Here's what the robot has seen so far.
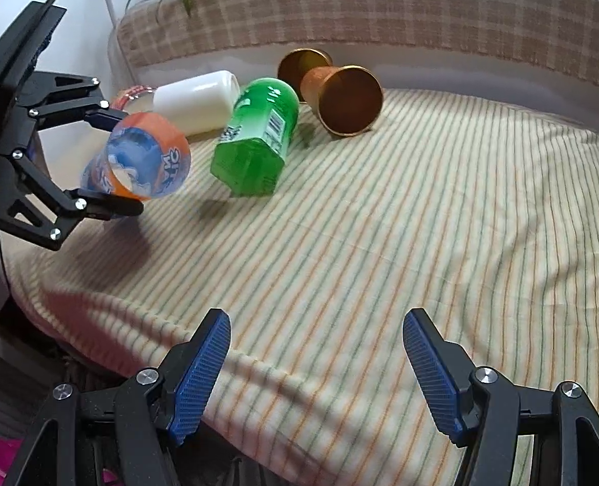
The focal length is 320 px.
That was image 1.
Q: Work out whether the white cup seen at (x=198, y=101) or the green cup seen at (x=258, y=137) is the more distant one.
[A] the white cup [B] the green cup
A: [A]
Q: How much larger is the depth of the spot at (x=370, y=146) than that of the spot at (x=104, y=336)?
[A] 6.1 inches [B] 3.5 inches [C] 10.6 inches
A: [B]
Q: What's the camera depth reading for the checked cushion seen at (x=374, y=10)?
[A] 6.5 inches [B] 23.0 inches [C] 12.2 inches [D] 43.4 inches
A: [C]
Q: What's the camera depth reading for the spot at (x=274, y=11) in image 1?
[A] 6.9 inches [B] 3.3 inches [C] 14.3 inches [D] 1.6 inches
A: [C]
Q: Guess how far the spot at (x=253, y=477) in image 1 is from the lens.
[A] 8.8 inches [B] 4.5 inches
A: [A]
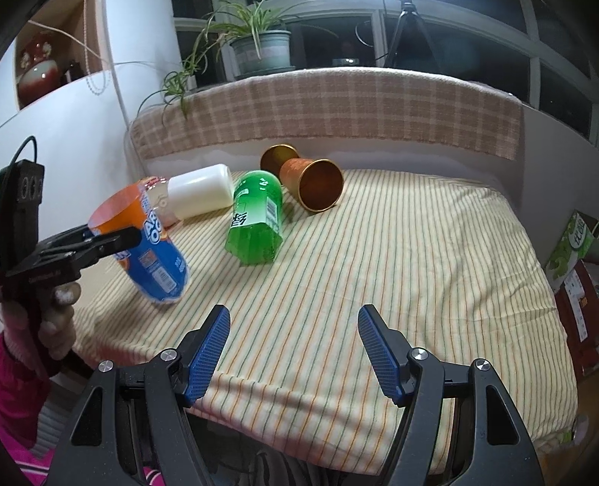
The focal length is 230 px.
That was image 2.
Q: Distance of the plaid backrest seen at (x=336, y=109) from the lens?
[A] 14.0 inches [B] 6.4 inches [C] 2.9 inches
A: [A]
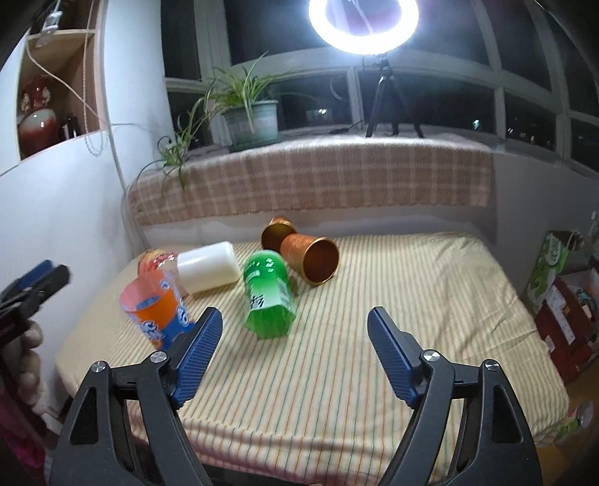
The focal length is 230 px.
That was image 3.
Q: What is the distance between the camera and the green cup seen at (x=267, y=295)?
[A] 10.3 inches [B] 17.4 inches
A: [A]
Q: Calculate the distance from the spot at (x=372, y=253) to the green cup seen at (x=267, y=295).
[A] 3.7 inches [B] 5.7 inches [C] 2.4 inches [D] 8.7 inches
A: [D]
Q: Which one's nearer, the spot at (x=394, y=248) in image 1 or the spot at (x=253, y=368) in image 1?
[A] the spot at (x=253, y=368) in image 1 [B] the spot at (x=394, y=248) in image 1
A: [A]
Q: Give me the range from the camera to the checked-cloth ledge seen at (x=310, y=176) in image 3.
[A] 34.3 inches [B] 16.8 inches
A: [B]
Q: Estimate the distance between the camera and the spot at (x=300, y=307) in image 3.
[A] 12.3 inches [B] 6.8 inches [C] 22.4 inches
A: [A]
